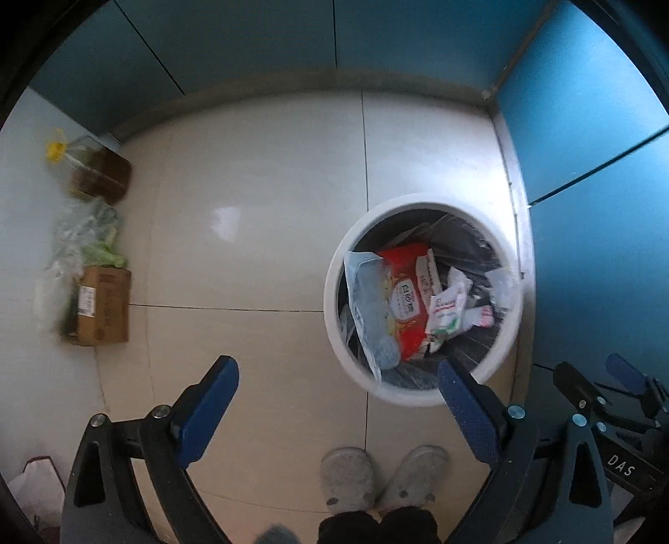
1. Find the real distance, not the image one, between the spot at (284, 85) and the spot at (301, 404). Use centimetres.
~73.0 cm
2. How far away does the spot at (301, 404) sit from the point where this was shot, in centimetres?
The spot at (301, 404) sits about 47.4 cm away.
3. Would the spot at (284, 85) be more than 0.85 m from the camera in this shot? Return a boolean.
false
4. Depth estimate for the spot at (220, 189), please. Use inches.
Its depth is about 20.5 in.
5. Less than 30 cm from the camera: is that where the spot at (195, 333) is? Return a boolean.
false
